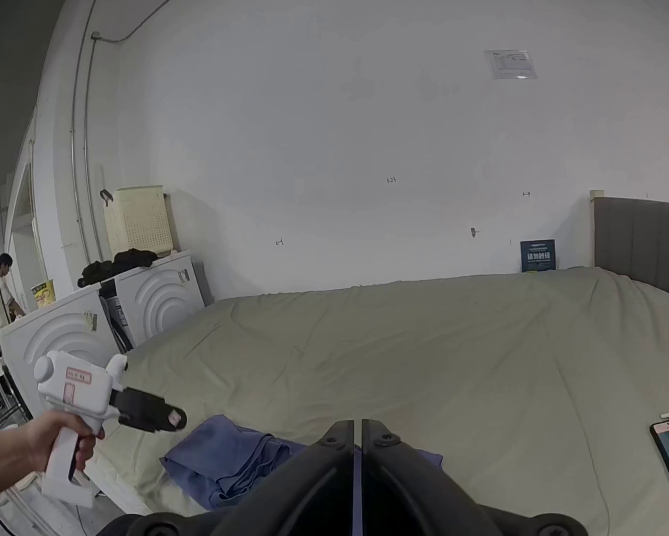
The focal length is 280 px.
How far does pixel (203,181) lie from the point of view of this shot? Somewhere near 1610 millimetres.
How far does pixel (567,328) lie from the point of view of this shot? Somewhere near 496 millimetres.
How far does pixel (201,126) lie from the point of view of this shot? Somewhere near 1525 millimetres.
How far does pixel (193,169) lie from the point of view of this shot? Somewhere near 1617 millimetres.
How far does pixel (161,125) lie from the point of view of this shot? Somewhere near 1643 millimetres.
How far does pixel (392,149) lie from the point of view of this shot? Somewhere near 1203 millimetres.
